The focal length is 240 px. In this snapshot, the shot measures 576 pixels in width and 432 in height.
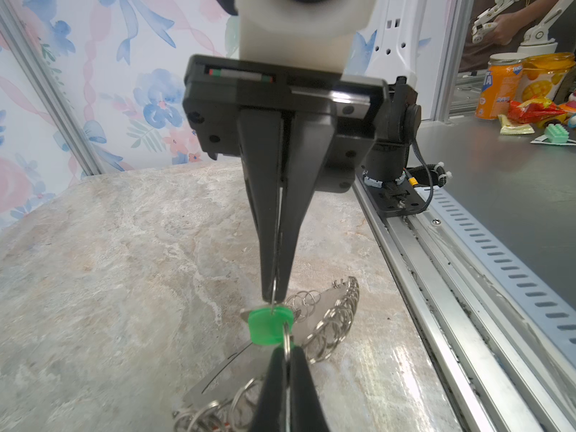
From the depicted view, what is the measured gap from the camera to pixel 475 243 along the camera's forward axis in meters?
0.30

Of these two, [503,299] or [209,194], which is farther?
[209,194]

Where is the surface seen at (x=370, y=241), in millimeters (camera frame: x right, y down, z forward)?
(111, 33, 325)

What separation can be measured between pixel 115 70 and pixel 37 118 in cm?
22.4

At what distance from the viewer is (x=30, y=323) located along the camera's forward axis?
28.3 cm

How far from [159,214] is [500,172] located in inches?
24.10

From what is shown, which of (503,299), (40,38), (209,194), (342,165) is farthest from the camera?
(40,38)

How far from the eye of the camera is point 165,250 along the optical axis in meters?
0.37

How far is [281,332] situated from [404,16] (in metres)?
0.39

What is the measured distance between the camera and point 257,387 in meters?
0.12

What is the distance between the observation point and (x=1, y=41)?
1.814 feet

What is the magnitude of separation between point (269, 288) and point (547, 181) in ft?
1.64

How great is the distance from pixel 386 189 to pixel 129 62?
0.68 m

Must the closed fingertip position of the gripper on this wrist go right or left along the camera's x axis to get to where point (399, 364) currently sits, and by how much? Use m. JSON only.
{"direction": "right", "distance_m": 0.095}

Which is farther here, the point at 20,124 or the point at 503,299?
the point at 20,124

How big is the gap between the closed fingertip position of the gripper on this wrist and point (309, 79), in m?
0.12

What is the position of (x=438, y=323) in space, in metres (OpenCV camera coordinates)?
(0.143, 0.096, 0.228)

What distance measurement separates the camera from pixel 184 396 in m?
0.20

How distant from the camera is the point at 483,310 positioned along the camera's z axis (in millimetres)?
229

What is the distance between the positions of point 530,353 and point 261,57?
11.11 inches

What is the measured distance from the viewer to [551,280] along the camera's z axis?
0.24 m

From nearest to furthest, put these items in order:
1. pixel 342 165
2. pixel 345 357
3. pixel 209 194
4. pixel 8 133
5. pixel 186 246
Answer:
pixel 342 165, pixel 345 357, pixel 186 246, pixel 209 194, pixel 8 133

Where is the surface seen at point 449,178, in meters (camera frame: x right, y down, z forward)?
(0.281, -0.061, 0.423)

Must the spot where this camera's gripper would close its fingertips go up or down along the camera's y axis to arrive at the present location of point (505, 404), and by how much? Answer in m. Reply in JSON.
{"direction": "down", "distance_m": 0.074}

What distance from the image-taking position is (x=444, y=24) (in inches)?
22.52

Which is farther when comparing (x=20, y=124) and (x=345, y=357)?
(x=20, y=124)

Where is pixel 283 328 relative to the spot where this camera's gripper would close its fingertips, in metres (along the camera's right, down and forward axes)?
(-0.001, -0.007, 0.011)
